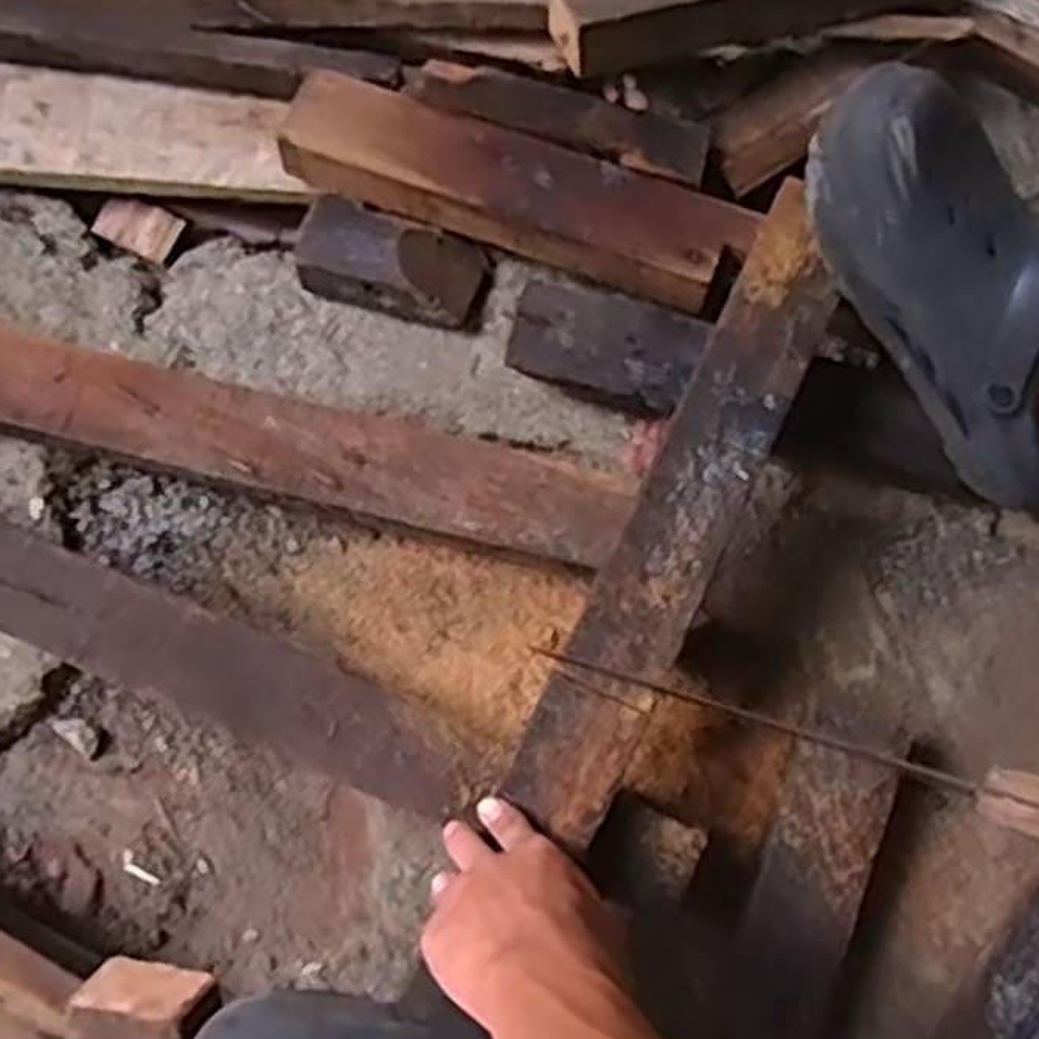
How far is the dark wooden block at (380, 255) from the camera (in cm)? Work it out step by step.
Edges: (297, 237), (484, 300)
True span: about 13.0 cm
Apparent span = sqrt((484 - 297)^2 + (300 - 237)^2) = 197 px
Focal length: about 1210 px
Distance from the camera = focal length * true span / apparent span = 1210 * 13.0 / 197 = 79.8 cm
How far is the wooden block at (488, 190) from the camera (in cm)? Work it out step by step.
Edges: (289, 104), (739, 255)
True span: about 30.4 cm
Apparent span = sqrt((739 - 289)^2 + (255 - 104)^2) = 475 px
Distance from the camera = focal length * true span / apparent span = 1210 * 30.4 / 475 = 77.4 cm
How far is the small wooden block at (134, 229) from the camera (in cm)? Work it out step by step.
Edges: (99, 208), (180, 248)
True span: about 6.3 cm
Apparent span = sqrt((180 - 99)^2 + (248 - 208)^2) = 90 px
Distance from the camera = focal length * true span / apparent span = 1210 * 6.3 / 90 = 84.7 cm
